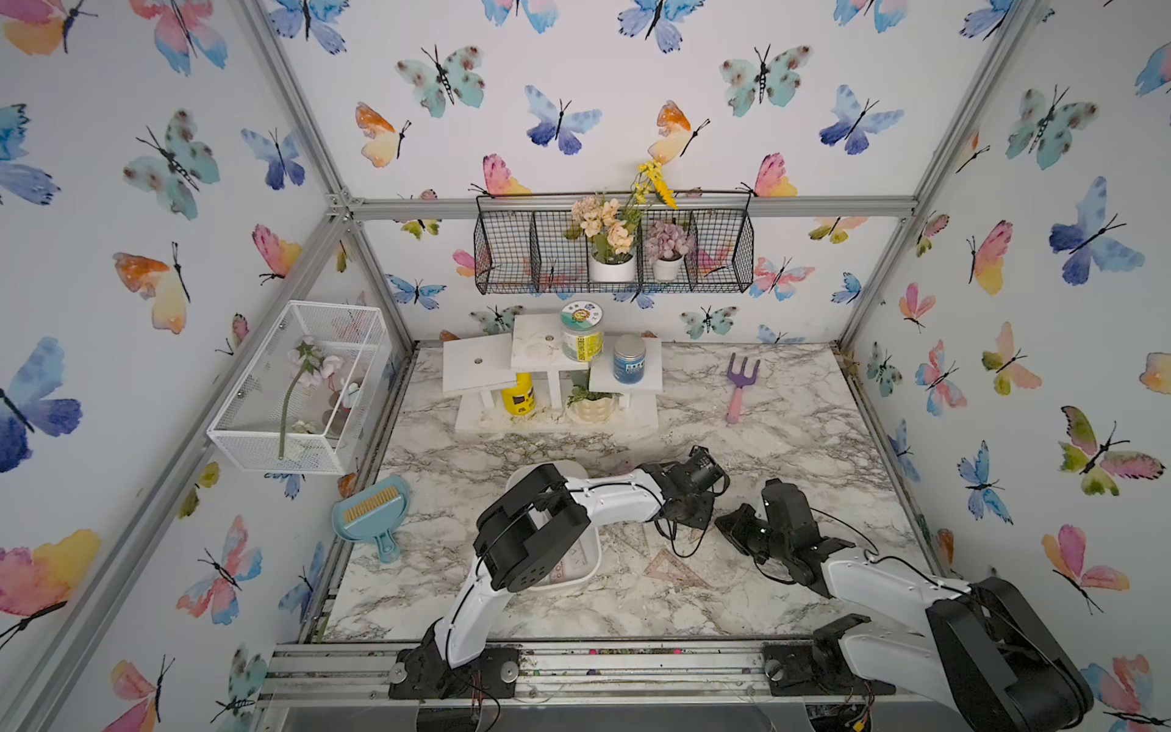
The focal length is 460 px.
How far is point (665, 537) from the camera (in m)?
0.771
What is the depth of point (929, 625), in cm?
45.8
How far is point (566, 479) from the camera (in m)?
0.565
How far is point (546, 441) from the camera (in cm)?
104.5
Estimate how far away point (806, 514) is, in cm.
70.5
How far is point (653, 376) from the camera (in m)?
0.960
